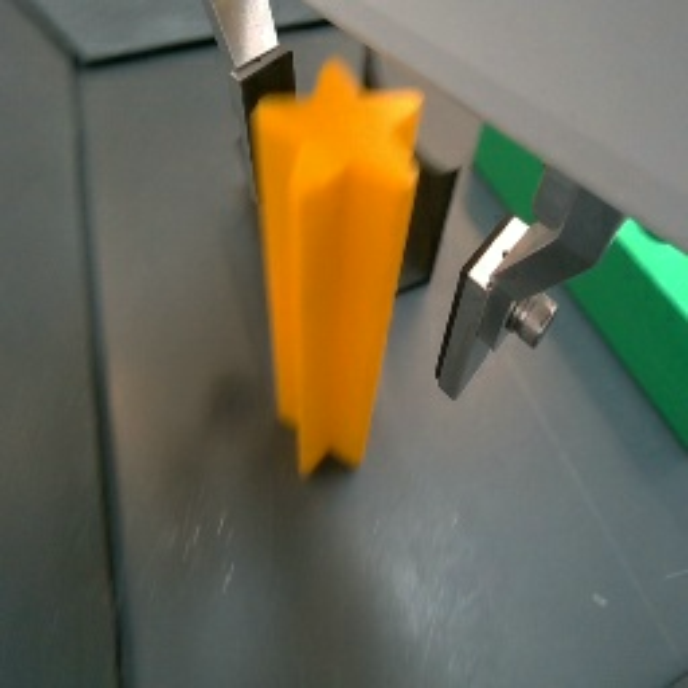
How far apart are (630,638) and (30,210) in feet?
1.285

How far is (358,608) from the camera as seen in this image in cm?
20.7

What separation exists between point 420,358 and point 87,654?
0.210 metres

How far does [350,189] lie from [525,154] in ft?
0.792

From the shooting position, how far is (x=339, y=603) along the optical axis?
20.8 cm

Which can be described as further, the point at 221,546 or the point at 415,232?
the point at 415,232

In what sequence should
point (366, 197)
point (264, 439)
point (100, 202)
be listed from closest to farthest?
point (366, 197), point (264, 439), point (100, 202)

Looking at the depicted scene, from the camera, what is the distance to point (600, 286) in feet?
0.916

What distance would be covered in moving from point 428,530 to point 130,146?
32.6 cm

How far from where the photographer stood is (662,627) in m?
0.210

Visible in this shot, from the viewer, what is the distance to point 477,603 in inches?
8.29

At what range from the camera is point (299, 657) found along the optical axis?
0.645 feet

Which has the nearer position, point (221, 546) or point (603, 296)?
point (221, 546)

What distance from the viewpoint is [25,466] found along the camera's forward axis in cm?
19.4

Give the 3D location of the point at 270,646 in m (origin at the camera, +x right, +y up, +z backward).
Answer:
(-0.031, -0.108, -0.198)

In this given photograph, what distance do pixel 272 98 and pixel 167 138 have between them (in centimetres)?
24.8

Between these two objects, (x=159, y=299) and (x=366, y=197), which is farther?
(x=159, y=299)

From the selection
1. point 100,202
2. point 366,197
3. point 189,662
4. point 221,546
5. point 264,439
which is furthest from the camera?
point 100,202

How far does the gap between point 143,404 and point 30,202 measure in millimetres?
132

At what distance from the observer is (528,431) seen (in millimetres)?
255

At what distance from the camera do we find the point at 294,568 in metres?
0.214

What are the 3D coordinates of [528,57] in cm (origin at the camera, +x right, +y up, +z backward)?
(2.9, 3.3, -6.4)

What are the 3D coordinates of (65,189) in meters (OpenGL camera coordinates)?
(-0.197, 0.084, -0.303)
